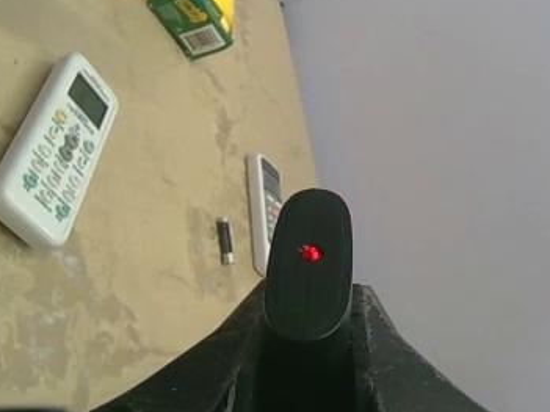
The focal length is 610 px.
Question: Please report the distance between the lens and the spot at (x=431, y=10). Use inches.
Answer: about 35.7 inches

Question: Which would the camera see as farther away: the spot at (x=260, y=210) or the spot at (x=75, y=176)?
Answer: the spot at (x=260, y=210)

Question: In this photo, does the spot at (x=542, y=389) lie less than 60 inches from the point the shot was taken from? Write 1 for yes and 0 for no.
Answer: 1

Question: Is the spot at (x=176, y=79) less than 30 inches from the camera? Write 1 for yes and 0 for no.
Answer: 1

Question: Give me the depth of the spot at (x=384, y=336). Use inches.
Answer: about 4.1 inches

